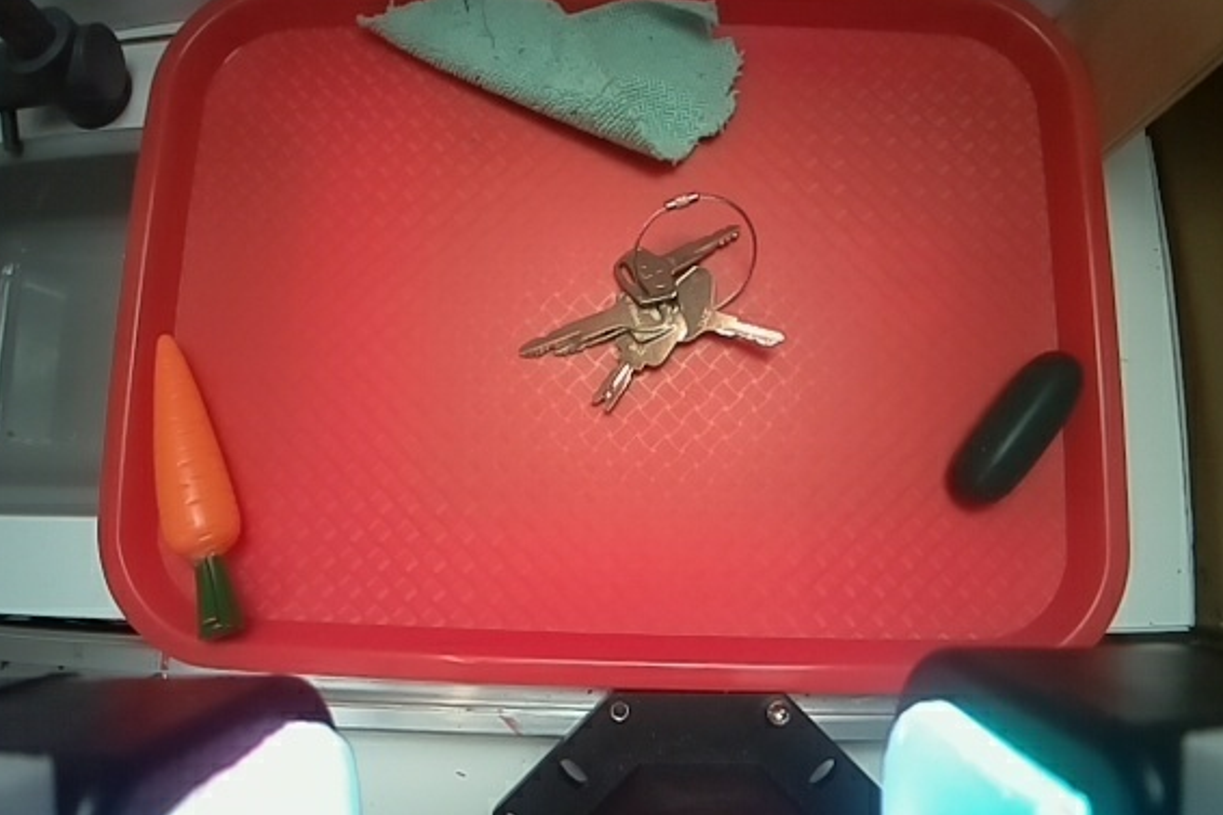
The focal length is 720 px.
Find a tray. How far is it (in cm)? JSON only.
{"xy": [368, 560], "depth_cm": 29.6}
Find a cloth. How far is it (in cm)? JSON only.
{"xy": [575, 50], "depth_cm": 30.2}
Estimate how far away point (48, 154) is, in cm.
33.3
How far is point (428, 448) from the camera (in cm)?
30.1
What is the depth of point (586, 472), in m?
0.30
